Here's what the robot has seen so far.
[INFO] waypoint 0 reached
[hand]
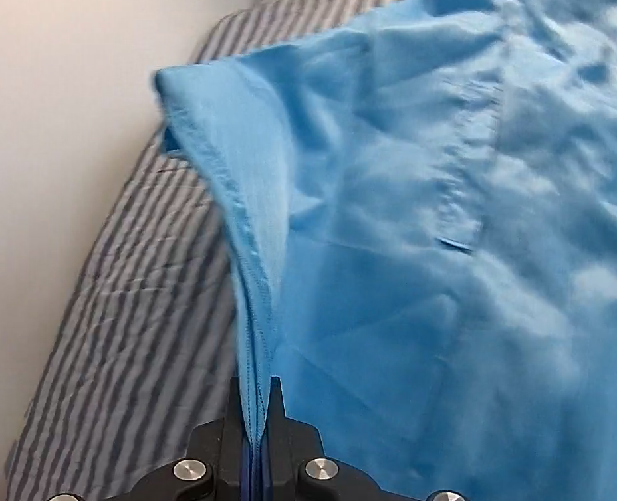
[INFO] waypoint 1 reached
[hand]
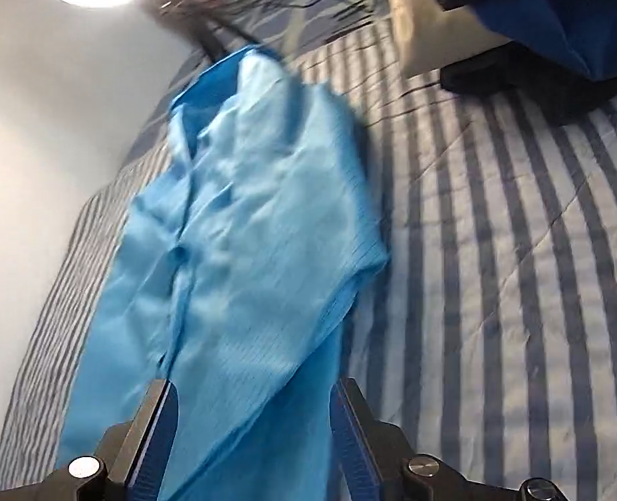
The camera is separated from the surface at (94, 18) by 85cm.
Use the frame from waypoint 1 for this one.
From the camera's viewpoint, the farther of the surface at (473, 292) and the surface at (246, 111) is the surface at (246, 111).
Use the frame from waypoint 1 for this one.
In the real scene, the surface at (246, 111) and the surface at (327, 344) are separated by 28cm, point to point.
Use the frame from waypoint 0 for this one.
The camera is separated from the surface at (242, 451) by 8cm.
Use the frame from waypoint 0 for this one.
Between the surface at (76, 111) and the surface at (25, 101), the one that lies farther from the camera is the surface at (76, 111).
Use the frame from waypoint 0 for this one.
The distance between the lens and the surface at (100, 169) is 48cm.
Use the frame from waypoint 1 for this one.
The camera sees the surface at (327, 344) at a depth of 23cm.
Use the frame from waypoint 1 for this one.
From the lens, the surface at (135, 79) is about 94cm away.
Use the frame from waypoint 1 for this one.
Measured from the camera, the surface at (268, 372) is 21cm away.
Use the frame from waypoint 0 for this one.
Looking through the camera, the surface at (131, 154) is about 51cm away.
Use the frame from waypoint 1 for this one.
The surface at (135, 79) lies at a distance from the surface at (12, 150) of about 43cm.
